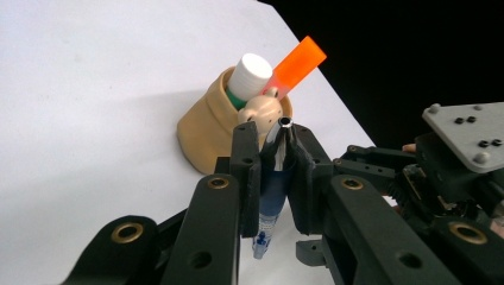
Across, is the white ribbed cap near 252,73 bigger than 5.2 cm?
no
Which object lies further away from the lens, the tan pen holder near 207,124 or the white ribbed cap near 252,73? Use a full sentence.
Of the pair the tan pen holder near 207,124 and the white ribbed cap near 252,73, the one farther out is the tan pen holder.
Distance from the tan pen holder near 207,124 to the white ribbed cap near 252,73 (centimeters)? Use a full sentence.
From the white ribbed cap near 252,73 to the tan pen holder near 207,124 it is 5.6 cm.
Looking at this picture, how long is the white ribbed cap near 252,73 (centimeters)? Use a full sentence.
The maximum extent of the white ribbed cap near 252,73 is roughly 3.4 cm.
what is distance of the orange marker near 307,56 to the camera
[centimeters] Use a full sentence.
The camera is separated from the orange marker near 307,56 by 20.9 cm.
